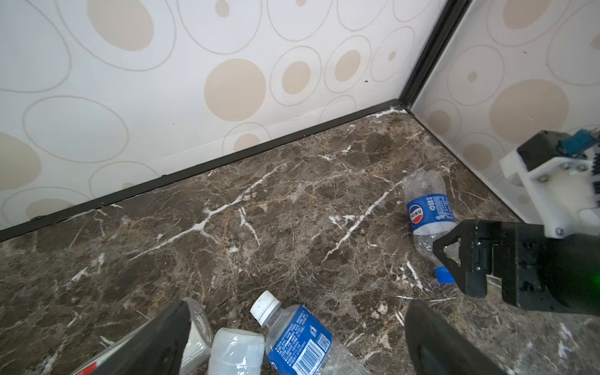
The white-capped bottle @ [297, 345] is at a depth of 0.219 m.
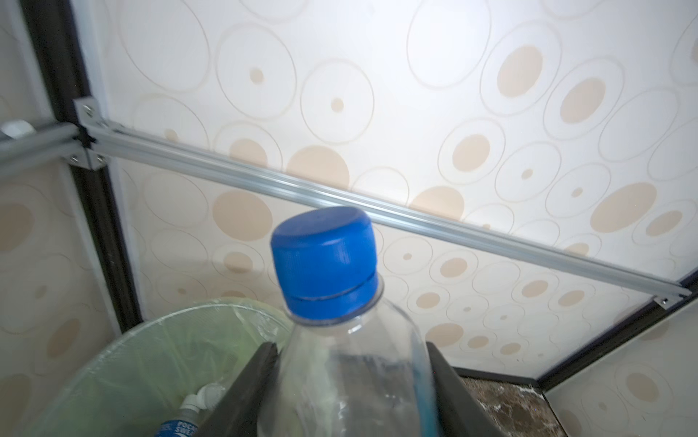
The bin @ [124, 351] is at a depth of 0.284 m.
